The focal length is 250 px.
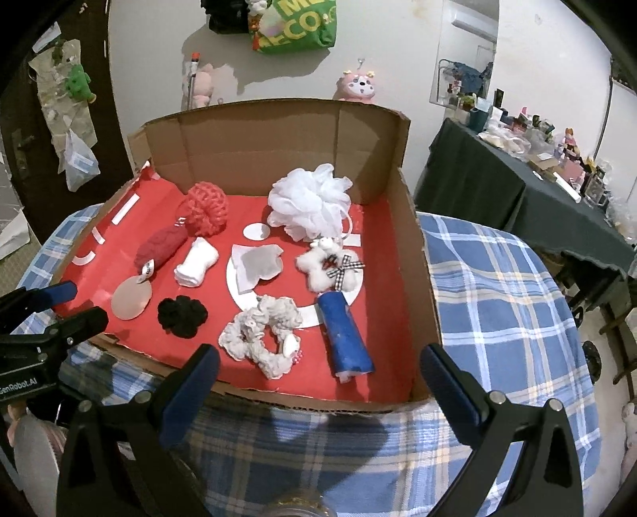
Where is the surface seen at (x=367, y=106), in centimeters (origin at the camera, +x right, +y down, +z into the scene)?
(5.3, -18.8, 22.0)

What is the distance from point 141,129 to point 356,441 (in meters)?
0.45

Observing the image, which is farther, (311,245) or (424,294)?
(311,245)

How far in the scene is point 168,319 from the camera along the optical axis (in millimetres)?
167

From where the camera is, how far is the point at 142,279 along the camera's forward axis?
20.7cm

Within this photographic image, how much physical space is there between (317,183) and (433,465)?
0.913 ft

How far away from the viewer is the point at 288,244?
10.51 inches

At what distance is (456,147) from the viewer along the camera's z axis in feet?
2.62

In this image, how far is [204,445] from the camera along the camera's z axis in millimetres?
130

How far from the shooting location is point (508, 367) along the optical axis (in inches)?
6.79

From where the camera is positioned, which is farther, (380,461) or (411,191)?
(411,191)

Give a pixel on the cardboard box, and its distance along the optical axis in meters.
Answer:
[414,222], 0.182 meters

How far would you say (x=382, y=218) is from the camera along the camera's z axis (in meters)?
0.28

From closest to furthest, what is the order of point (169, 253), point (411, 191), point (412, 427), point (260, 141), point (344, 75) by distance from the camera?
point (412, 427), point (169, 253), point (260, 141), point (344, 75), point (411, 191)

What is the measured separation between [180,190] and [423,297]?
0.37 meters

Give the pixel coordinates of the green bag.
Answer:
(294, 26)

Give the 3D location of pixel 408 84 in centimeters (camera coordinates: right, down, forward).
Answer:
(39.8, -85.2, 78.4)

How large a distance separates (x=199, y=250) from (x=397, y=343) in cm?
19.9

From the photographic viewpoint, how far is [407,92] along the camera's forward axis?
81.5 centimetres
